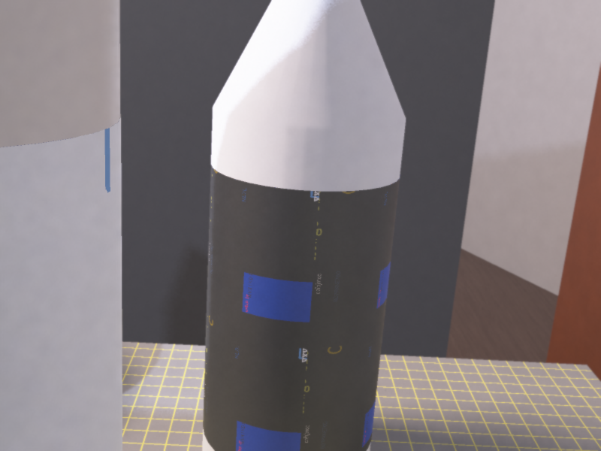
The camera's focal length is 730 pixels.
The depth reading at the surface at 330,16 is 22.9 cm.
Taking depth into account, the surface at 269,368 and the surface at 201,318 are 48.7 cm apart.
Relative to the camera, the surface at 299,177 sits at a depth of 22.7 cm.
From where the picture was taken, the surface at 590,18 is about 269.2 cm away.
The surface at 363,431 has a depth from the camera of 27.0 cm.
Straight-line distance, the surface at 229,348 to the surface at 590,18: 278.9 cm.
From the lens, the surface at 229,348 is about 25.3 cm away.
